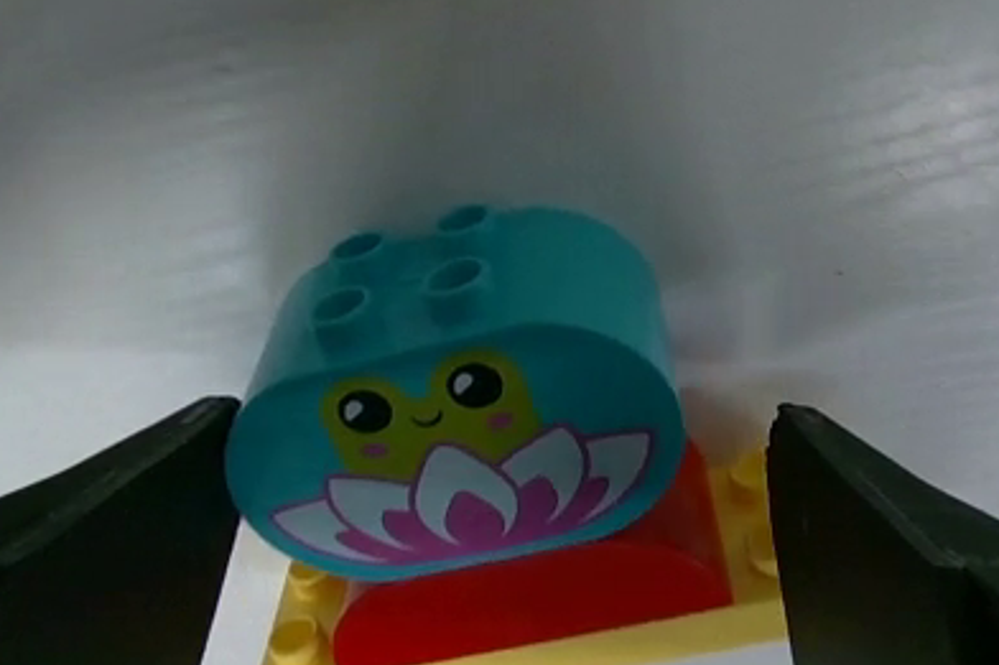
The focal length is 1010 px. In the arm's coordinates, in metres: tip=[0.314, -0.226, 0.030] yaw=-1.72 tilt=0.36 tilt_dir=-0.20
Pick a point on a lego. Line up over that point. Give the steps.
Lego: at (462, 406)
Where the gripper would land: (492, 426)
Gap right in the image ~ -0.003 m
Gap up in the image ~ 0.016 m
Image right, in the arm's axes = (cos(yaw), sin(yaw)) = (cos(-1.72), sin(-1.72)) = (-0.149, -0.989)
Image up, in the arm's axes = (-sin(yaw), cos(yaw)) = (0.989, -0.149)
Move = gap right * image right + gap up * image up = -0.003 * (-0.149, -0.989) + 0.016 * (0.989, -0.149) = (0.016, 0.001) m
New position = tip + move = (0.314, -0.226) + (0.016, 0.001) = (0.330, -0.225) m
Distance to move = sqrt(0.016**2 + 0.001**2) = 0.016 m
Lined up to begin with (within 0.02 m)? 0.016 < 0.02, so yes
